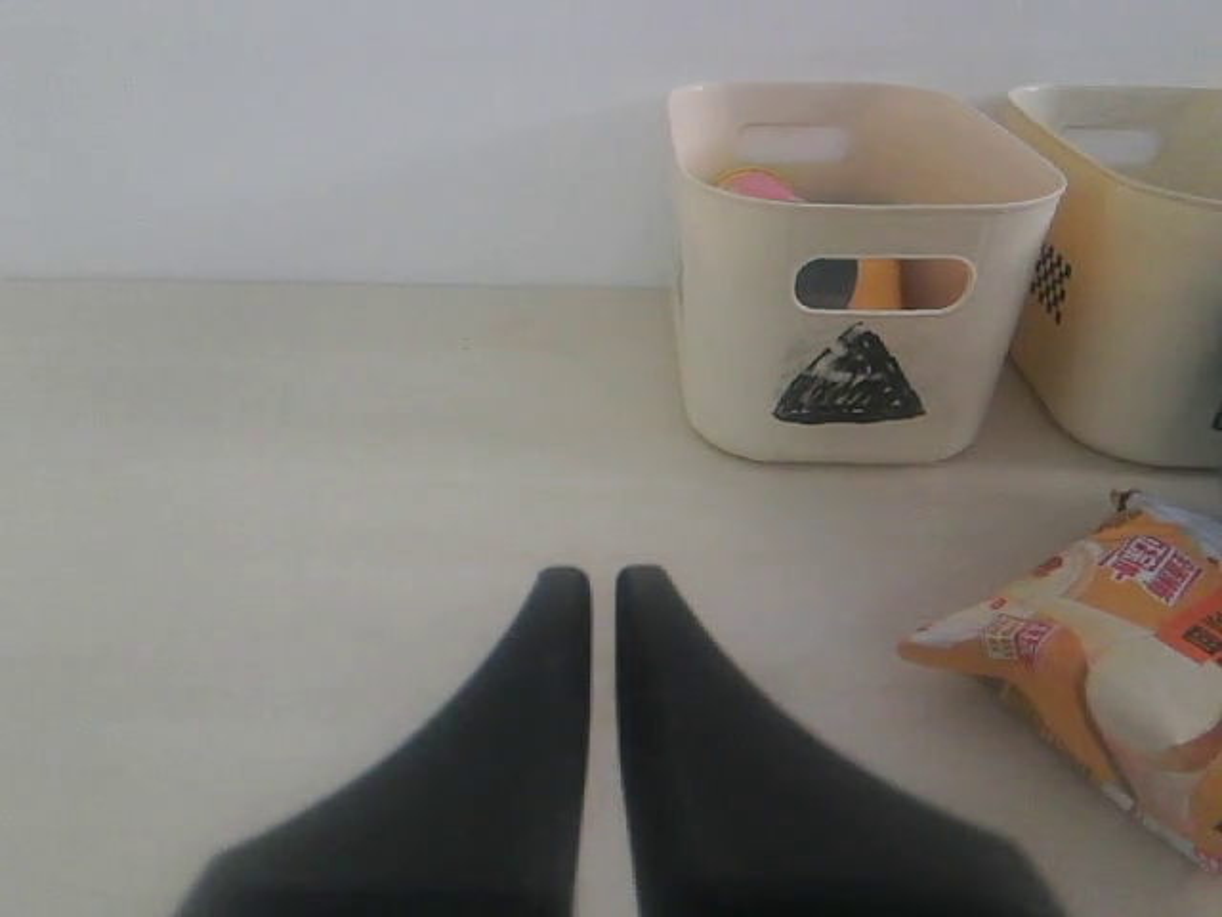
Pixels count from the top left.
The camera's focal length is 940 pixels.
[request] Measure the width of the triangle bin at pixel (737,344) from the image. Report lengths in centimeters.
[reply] I'd say 16.4 centimeters.
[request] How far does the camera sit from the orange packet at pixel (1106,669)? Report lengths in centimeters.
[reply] It's roughly 30.7 centimeters from the lens.
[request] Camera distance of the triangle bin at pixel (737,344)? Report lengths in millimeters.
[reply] It's roughly 453 millimeters from the lens.
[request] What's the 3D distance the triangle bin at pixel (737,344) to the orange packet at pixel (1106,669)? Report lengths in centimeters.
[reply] 21.0 centimeters
